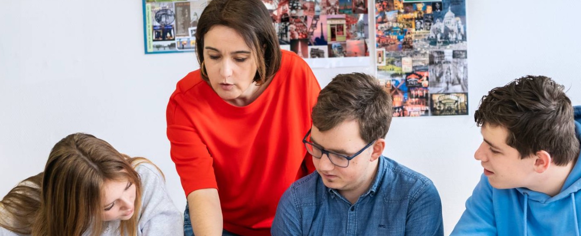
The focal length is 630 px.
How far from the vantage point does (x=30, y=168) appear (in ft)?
8.78

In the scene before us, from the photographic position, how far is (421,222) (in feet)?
4.94

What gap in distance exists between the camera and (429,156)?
254 centimetres

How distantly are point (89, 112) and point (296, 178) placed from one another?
3.97ft

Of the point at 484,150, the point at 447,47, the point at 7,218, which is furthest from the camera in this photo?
the point at 447,47

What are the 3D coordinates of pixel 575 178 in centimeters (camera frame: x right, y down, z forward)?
(62, 13, 136)

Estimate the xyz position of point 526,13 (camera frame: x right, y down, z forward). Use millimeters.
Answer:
(934, -411, 2454)

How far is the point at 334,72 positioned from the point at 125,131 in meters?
0.89

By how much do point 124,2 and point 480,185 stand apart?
1657 mm

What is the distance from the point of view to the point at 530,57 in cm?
246

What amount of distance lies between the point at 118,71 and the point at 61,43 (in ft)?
0.84

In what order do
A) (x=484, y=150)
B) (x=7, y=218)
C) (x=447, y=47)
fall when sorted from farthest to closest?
1. (x=447, y=47)
2. (x=7, y=218)
3. (x=484, y=150)

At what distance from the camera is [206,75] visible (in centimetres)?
166

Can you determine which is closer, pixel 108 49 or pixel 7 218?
pixel 7 218

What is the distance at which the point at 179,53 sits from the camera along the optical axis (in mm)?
2567

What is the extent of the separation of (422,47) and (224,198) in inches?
44.8

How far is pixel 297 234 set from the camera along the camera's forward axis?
1567 millimetres

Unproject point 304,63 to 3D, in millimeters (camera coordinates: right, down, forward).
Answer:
(40, -153, 1759)

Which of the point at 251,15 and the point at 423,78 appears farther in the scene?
the point at 423,78

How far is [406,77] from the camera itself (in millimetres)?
2518

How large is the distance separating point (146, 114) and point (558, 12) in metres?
1.70

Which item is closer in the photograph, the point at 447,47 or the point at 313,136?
the point at 313,136

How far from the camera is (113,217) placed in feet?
5.45
